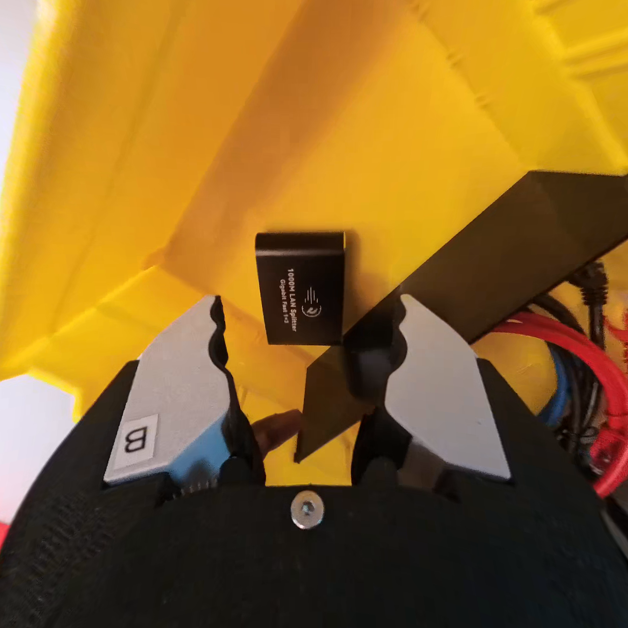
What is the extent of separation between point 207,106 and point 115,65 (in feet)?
0.169

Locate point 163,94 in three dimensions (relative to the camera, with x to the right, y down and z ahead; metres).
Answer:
(-0.045, -0.066, 0.085)

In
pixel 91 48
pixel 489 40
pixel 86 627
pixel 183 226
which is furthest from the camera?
pixel 183 226

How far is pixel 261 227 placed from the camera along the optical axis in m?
0.170

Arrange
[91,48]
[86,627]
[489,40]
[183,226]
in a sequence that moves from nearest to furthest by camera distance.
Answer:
[86,627] → [91,48] → [489,40] → [183,226]

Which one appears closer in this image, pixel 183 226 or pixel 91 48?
pixel 91 48

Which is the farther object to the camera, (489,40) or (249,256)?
(249,256)

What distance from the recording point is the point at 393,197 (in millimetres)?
158

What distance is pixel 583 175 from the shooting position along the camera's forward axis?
0.120 meters

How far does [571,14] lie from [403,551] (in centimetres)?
13.7

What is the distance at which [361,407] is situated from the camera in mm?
146

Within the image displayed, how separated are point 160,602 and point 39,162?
0.090m

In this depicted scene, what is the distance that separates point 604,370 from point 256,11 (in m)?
0.218

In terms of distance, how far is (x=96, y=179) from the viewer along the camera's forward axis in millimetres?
84

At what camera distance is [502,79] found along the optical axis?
0.376 feet

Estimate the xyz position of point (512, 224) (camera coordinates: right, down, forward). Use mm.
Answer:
(94, -42, 135)

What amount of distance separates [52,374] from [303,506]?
125 mm

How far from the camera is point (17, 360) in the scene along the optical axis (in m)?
0.109

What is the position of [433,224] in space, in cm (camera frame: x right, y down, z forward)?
(6.9, -5.2, 16.4)

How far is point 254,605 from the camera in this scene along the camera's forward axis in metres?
0.039

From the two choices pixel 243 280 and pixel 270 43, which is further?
pixel 243 280

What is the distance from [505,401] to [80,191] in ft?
0.434

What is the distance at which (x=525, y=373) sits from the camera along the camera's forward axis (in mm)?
203
